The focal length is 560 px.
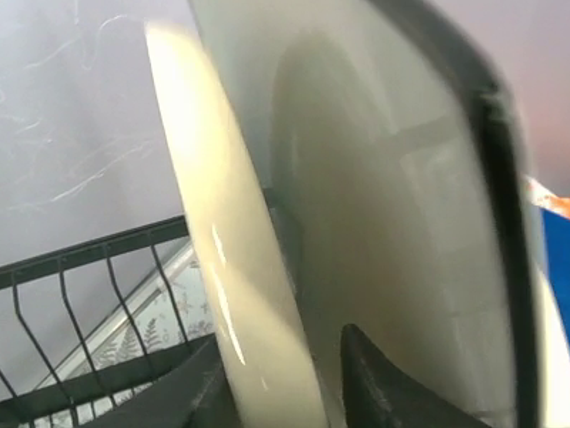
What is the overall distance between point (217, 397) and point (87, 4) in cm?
34.1

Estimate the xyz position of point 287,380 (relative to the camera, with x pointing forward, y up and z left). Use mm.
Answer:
(98, -30, 0)

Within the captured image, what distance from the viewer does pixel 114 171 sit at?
1.536 ft

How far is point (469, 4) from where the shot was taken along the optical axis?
1.711ft

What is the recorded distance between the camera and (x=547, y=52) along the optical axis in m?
0.497

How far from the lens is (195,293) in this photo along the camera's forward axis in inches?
21.49

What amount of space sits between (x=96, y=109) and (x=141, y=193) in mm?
108

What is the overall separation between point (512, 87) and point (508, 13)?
7.3 centimetres

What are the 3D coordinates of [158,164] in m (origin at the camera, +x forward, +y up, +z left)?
(0.509, 0.043, 0.112)

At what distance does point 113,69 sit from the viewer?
412 mm

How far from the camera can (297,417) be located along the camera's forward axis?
0.097 metres

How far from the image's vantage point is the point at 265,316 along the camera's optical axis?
0.100 m

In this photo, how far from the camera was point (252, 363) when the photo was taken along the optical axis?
0.319 feet

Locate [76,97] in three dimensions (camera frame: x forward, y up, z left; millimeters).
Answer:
(398, 80, 145)

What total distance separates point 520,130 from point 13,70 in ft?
1.506

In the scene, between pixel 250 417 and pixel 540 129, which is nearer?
pixel 250 417

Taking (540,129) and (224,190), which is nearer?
(224,190)

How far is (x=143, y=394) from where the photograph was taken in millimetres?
92

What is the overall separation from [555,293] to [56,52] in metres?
0.394

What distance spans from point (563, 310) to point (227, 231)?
391 mm
